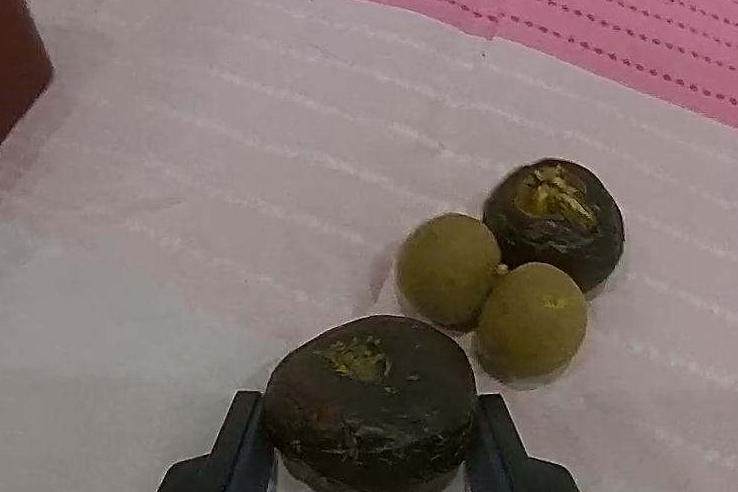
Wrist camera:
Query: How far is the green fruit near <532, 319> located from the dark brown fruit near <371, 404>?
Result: 43 millimetres.
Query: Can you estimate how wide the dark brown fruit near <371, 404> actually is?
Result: 38 millimetres.
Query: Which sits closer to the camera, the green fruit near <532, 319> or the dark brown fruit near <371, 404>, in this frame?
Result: The dark brown fruit.
